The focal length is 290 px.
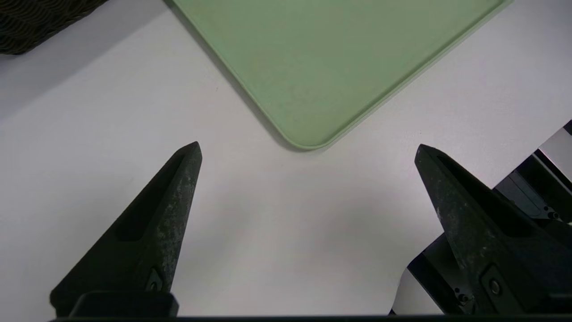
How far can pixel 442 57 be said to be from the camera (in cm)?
31.6

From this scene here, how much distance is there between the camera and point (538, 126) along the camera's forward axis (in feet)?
1.015

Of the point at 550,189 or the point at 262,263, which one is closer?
the point at 262,263

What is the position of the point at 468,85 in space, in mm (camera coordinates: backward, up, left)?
(-313, 85, -201)

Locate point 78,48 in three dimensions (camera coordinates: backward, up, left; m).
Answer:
(-0.304, 0.122, 0.221)

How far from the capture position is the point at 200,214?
0.284 meters

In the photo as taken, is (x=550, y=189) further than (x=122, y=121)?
Yes

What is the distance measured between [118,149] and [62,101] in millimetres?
80

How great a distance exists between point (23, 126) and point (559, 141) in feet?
2.156

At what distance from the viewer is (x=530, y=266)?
0.222 ft

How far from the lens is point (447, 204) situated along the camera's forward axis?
10.1cm

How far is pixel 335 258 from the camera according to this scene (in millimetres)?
283

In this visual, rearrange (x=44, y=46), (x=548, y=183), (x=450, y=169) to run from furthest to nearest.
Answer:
(x=548, y=183) > (x=44, y=46) > (x=450, y=169)

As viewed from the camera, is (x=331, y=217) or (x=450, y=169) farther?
(x=331, y=217)

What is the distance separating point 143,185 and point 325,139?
0.189m

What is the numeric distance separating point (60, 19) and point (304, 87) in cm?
25.8

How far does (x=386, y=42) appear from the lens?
315 millimetres

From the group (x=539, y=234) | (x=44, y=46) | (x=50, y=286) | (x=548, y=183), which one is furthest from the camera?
(x=548, y=183)

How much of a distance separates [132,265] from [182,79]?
270 millimetres

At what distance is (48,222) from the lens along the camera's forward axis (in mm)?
278

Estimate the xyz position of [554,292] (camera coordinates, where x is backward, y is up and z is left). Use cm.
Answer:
(-6.3, -2.8, -5.9)

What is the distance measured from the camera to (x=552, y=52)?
1.057ft

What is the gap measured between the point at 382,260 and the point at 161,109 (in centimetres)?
27.2
